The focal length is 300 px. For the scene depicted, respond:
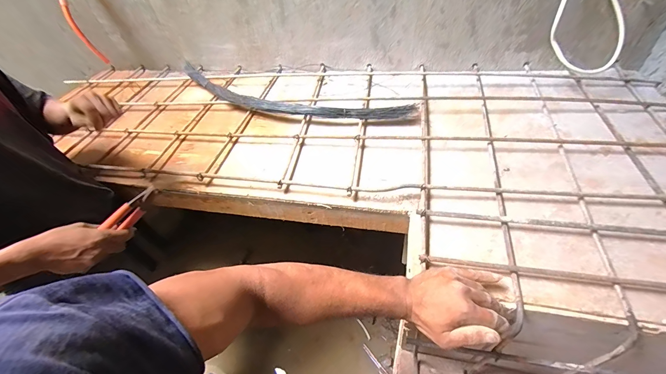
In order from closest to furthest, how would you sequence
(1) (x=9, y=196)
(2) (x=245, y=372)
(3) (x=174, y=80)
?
(1) (x=9, y=196) < (3) (x=174, y=80) < (2) (x=245, y=372)

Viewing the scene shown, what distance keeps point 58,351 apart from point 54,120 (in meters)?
0.826

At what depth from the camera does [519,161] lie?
666 mm

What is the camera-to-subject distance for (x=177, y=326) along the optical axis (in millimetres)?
254

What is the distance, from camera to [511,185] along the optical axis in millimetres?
622

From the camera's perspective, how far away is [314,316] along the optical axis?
410 millimetres

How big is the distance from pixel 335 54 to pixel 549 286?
2.894 ft

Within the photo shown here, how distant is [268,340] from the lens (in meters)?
1.338

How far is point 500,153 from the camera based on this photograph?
0.693 meters

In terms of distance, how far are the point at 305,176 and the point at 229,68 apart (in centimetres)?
67.9

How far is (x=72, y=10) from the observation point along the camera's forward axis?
107.4cm

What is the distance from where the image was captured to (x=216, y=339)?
30.2cm

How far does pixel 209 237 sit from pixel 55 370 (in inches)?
66.24

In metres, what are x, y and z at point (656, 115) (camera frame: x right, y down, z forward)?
(0.759, -0.168, 0.711)

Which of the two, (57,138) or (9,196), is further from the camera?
(57,138)

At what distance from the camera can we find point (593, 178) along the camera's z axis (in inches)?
24.17

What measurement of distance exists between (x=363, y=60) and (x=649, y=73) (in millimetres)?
791

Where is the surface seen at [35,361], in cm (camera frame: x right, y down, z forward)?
(-16.0, 9.4, 16.3)

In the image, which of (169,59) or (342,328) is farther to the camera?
(342,328)

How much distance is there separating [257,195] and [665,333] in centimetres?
71.3

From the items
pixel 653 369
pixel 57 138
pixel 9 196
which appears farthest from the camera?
pixel 57 138

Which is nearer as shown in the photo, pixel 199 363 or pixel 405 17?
pixel 199 363

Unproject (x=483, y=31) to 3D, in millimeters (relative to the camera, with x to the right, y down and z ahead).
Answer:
(435, -450, 878)
